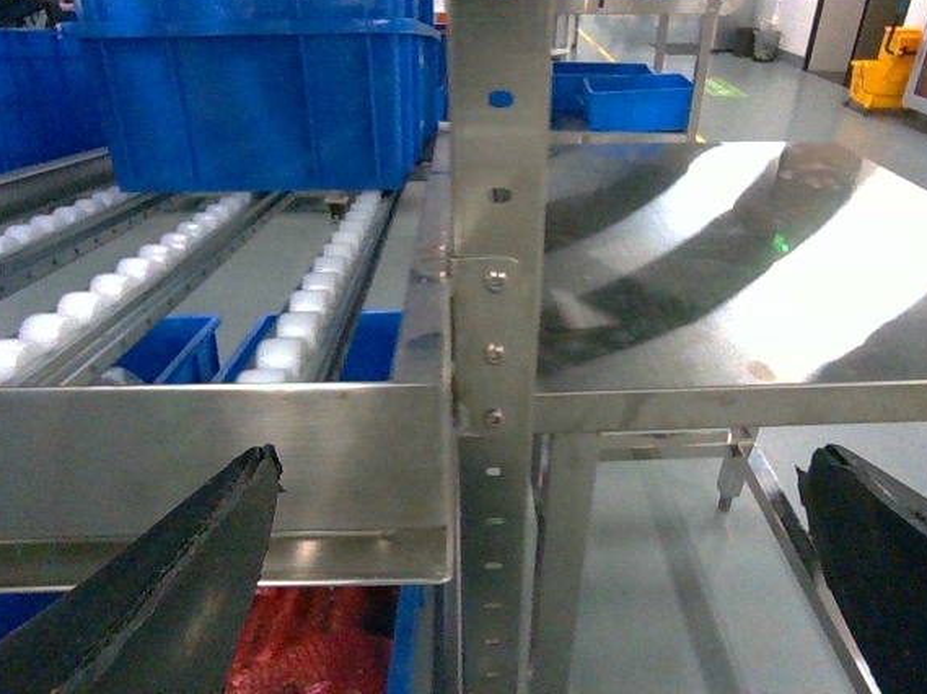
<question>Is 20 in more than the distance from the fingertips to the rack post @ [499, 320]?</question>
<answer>Yes</answer>
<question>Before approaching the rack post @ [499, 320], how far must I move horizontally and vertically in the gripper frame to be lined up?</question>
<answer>Left: 0.1 in / down: 4.3 in</answer>
